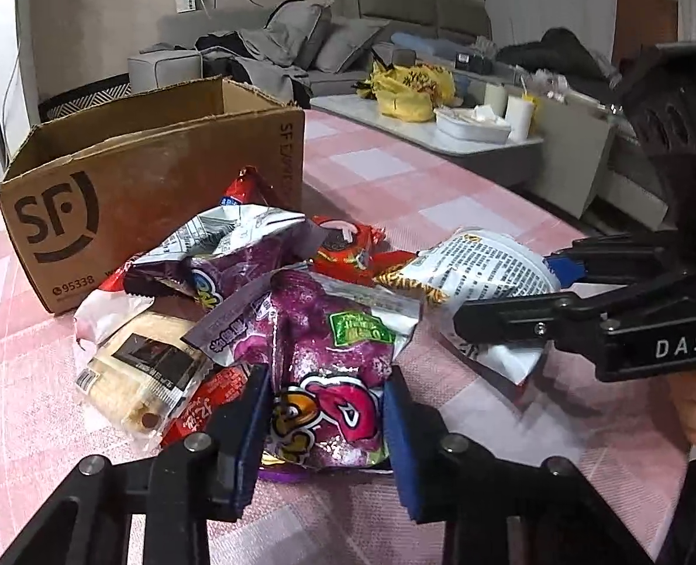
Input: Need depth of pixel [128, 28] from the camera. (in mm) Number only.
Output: 1427
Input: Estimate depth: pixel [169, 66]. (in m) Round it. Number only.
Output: 1.25
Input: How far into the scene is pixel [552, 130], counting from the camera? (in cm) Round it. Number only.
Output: 145
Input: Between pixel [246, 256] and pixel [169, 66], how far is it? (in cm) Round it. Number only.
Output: 164
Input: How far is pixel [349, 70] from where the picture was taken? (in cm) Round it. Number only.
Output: 218
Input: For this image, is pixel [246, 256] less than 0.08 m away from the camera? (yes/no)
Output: No.
